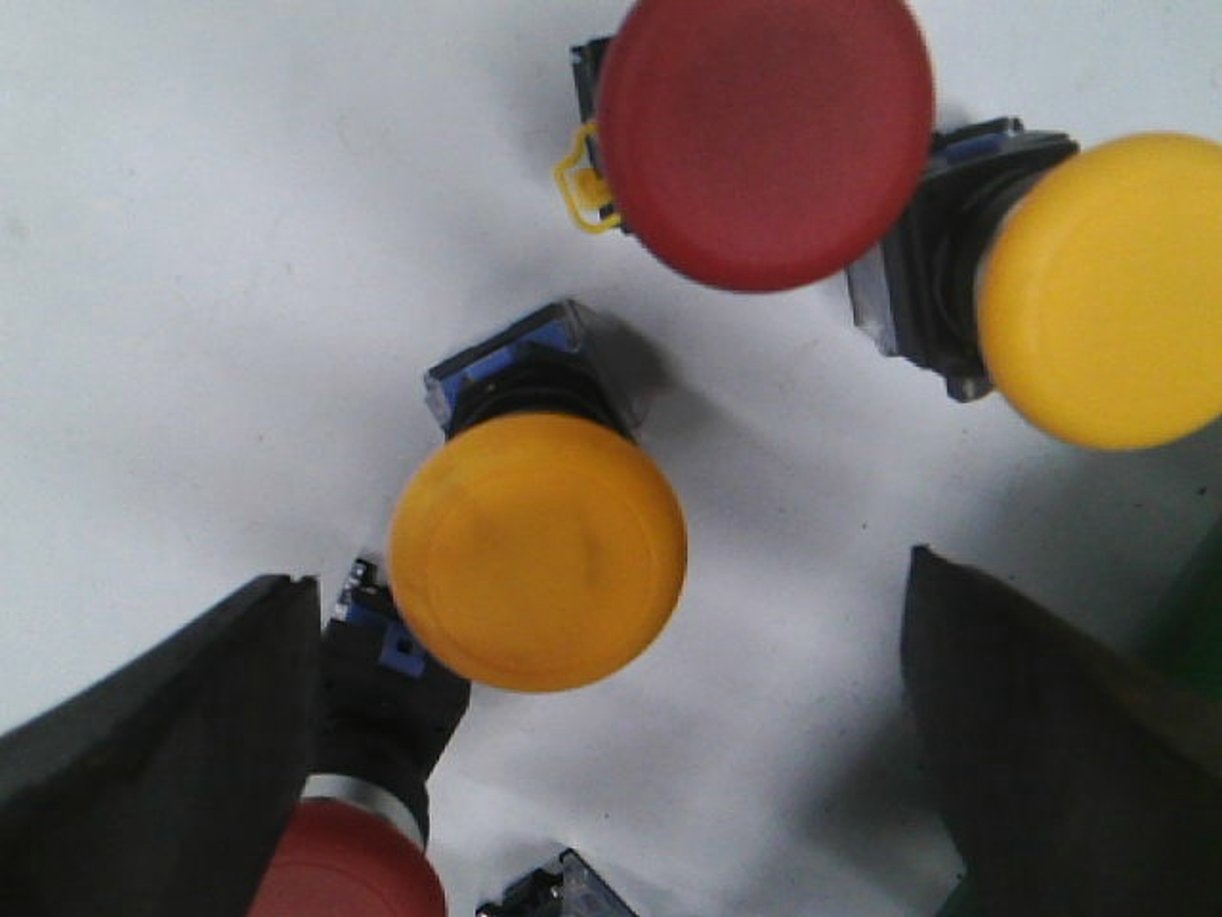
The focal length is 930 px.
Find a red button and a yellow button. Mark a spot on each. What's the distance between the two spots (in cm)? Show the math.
Red button: pixel (766, 128), depth ~ 10.4 cm
Yellow button: pixel (1100, 285), depth ~ 11.2 cm
Gap across the image ~ 4.4 cm
Depth gap = 11.2 - 10.4 = 0.8 cm
Total distance = sqrt(gap across the image**2 + depth gap**2) = sqrt(4.4**2 + 0.8**2) = 4.5 cm
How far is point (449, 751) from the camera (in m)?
0.21
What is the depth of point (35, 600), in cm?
19.5
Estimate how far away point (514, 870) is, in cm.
22.3
